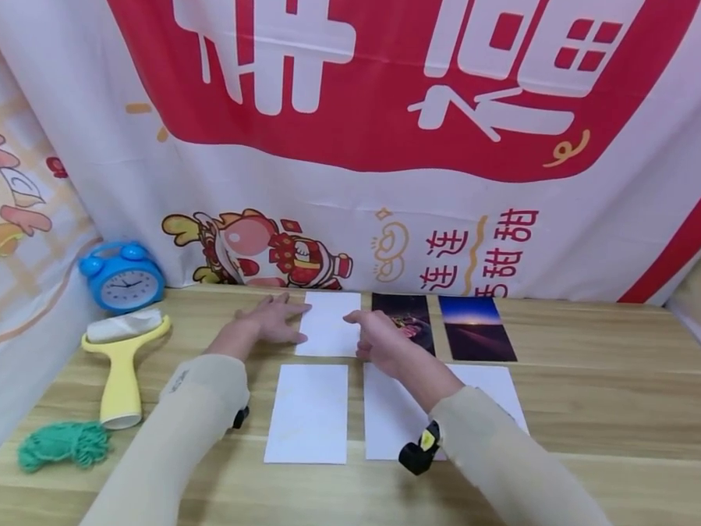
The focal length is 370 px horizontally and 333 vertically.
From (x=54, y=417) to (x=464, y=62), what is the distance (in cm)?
73.3

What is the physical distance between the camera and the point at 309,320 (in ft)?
2.13

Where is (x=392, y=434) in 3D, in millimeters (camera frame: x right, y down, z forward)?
(55, 252, 494)

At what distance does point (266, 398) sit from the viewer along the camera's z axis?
0.53 meters

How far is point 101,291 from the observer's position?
613mm

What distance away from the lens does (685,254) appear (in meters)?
0.61

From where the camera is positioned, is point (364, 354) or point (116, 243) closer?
point (364, 354)

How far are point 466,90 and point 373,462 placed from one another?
1.727 feet

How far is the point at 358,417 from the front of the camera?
509mm

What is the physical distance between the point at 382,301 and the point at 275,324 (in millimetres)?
224

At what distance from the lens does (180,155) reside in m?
0.55

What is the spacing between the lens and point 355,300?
2.283 feet

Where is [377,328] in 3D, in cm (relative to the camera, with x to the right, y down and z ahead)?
(3.3, 8.9, 46.0)

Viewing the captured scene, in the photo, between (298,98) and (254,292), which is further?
(254,292)

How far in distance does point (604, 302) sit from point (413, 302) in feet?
1.19

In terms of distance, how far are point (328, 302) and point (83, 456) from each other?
1.336 feet

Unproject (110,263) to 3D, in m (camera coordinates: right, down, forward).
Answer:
(-0.392, 0.001, 0.614)

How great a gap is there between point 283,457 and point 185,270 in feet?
1.38

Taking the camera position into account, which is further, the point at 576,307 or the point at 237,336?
the point at 576,307

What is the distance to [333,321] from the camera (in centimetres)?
64.8

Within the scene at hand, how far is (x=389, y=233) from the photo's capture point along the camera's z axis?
0.62 metres

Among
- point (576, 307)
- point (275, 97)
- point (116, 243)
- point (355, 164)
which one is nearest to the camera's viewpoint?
point (275, 97)

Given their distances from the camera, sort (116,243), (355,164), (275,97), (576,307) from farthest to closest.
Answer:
1. (576,307)
2. (116,243)
3. (355,164)
4. (275,97)
